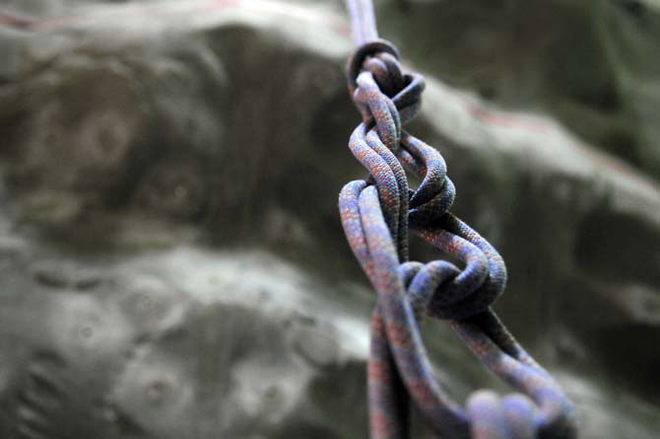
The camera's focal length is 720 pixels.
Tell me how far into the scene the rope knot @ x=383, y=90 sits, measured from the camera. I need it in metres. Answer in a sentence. The rope knot @ x=383, y=90 appears at a camera distance of 0.438 m.
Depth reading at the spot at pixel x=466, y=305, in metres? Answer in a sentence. The distance from the camera to the spot at pixel x=466, y=305 comes out to 0.330 m.
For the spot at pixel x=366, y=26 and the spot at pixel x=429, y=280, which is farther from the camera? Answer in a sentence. Of the spot at pixel x=366, y=26 and the spot at pixel x=429, y=280, the camera is farther from the spot at pixel x=366, y=26.
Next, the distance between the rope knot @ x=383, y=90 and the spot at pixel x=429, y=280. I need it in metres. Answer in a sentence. The spot at pixel x=429, y=280 lies at a distance from the rope knot @ x=383, y=90 of about 0.161 m.
